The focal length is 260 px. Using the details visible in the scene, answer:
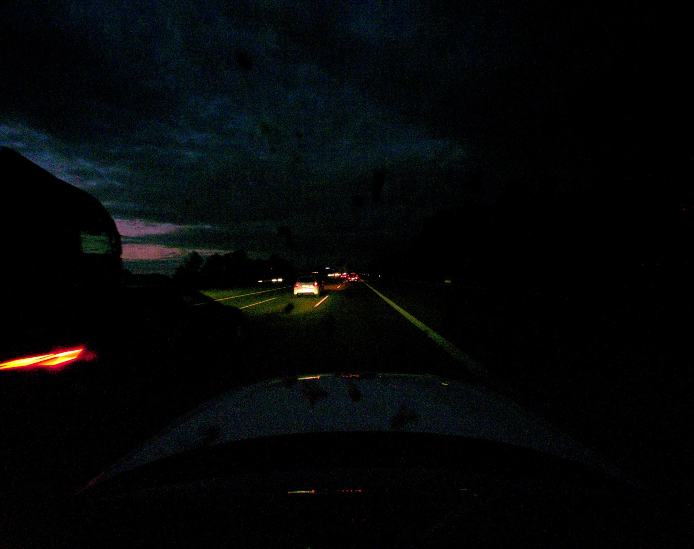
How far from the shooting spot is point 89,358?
236 centimetres

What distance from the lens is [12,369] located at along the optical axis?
73.0 inches

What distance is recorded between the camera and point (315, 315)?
385 inches

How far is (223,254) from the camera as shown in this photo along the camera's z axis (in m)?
67.4

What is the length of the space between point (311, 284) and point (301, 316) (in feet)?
22.8

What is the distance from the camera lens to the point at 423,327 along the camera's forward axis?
7.33m

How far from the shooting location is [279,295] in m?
21.1

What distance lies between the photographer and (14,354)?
76.9 inches

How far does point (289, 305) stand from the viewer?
13297mm

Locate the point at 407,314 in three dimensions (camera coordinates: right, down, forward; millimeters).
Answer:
(2084, 1524, 9748)

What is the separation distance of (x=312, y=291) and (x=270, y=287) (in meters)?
15.6

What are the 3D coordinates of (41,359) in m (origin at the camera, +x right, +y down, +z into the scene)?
(-2.45, 0.67, 2.05)

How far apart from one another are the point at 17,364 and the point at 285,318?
742 centimetres

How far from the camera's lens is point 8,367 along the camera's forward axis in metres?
1.82

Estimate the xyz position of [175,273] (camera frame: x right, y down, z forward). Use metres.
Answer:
(-33.93, 0.14, 49.87)

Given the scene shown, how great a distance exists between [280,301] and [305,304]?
2.80m
